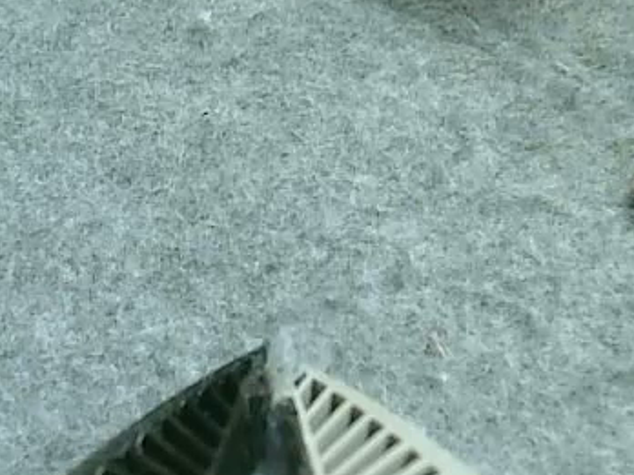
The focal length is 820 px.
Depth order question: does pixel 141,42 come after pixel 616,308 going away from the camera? yes
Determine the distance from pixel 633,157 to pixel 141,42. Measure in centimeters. 12
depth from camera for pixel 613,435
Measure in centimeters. 16
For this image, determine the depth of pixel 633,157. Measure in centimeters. 18
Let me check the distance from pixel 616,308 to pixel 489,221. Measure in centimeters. 3
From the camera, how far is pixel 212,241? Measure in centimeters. 18
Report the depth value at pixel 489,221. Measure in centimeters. 18
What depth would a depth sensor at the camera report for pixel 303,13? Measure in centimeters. 21
